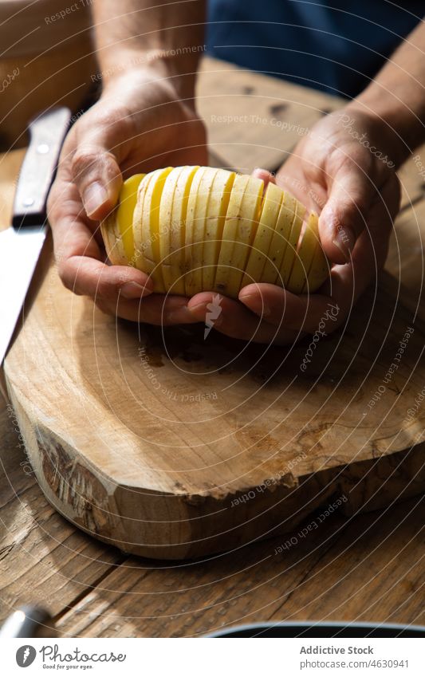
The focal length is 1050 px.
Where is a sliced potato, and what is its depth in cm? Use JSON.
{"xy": [214, 233], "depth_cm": 52.0}
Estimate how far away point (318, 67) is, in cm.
76.1
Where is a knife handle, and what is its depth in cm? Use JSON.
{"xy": [39, 166], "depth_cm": 63.8}
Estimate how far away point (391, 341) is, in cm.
56.8
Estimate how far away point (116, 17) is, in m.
0.673
